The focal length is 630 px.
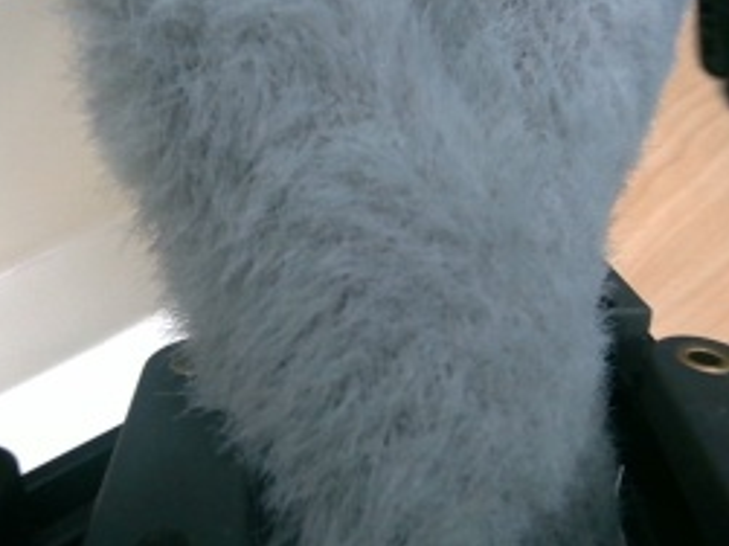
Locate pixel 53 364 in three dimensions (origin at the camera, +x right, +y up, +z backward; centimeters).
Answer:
(-13.9, -4.1, -28.2)

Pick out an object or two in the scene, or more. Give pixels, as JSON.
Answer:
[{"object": "mitten", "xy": [381, 216]}]

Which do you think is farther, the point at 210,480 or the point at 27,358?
the point at 27,358

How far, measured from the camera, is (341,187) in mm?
61

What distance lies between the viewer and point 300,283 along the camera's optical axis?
6.1 cm

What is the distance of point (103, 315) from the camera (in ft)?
0.97

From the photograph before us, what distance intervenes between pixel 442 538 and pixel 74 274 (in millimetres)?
279

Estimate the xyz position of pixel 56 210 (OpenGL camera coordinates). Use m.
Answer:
(-0.138, 0.028, -0.283)

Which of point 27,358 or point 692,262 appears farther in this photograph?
point 692,262

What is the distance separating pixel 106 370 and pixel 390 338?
10.10 inches

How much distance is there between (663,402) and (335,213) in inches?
1.67

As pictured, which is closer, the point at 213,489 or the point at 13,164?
the point at 213,489

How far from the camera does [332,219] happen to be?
0.06 meters

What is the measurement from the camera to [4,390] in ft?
0.90

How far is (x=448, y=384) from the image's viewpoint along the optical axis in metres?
0.06

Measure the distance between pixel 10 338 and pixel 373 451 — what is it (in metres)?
0.27

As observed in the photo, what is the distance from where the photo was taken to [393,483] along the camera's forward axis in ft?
0.20

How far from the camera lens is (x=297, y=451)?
0.06 meters
